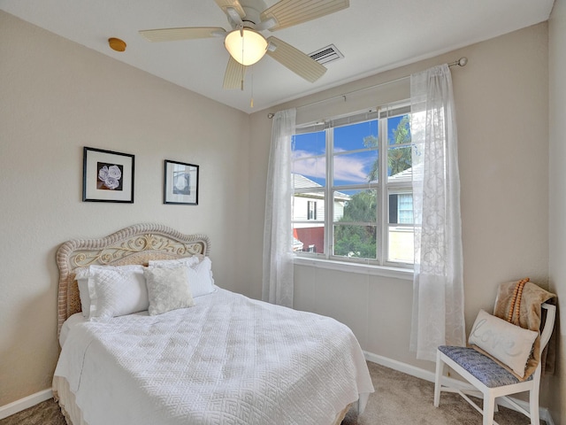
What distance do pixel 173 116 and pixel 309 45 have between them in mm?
1610

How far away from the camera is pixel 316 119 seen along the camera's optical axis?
123 inches

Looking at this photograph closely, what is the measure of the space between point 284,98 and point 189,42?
133cm

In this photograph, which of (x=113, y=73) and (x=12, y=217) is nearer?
(x=12, y=217)

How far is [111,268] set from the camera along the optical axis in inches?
88.4

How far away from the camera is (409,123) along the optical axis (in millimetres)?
2570

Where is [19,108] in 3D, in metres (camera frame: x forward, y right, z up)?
(1.98, -1.95, 0.77)

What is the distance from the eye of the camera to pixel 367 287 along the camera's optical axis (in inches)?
106

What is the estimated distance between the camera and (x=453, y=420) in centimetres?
188

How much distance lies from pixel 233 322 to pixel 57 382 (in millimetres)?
1322

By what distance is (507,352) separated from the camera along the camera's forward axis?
1714 millimetres

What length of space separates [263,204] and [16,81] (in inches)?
97.8

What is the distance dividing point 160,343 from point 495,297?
8.03 feet

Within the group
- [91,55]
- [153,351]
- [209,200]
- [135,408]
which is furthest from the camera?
[209,200]

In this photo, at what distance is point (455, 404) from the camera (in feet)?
6.67

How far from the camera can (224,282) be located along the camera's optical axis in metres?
3.49

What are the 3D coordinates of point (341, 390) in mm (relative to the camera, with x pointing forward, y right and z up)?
(1588, 350, -1054)

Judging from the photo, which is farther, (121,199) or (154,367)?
(121,199)

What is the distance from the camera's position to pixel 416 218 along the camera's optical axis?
234cm

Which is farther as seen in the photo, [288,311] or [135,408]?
[288,311]

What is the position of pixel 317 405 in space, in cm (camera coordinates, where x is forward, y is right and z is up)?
(140, 18, -102)

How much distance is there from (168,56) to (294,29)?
1185 mm

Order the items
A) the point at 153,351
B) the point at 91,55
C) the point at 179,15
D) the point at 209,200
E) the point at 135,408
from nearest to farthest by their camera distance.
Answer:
the point at 135,408 → the point at 153,351 → the point at 179,15 → the point at 91,55 → the point at 209,200
